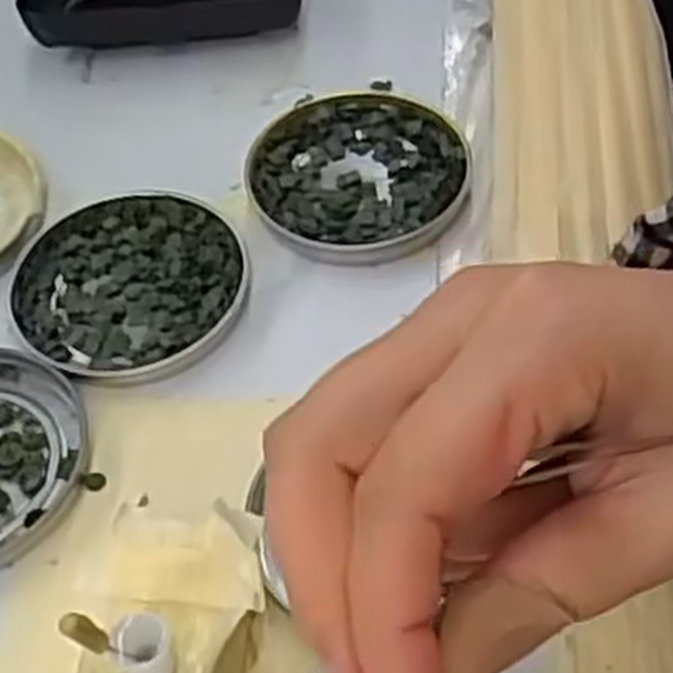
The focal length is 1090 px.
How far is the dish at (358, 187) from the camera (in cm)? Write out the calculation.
Edges: (244, 177), (470, 177)
Actual size ≈ 8.1 cm
Apparent size = 470 − 244 = 226 px
Depth = focal length × actual size / apparent size = 1090 × 8.1 / 226 = 39.1 cm
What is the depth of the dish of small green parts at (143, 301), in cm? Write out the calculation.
Edges: (10, 289), (248, 289)
Actual size ≈ 8.1 cm
Apparent size = 248 − 10 = 238 px
Depth = focal length × actual size / apparent size = 1090 × 8.1 / 238 = 37.1 cm
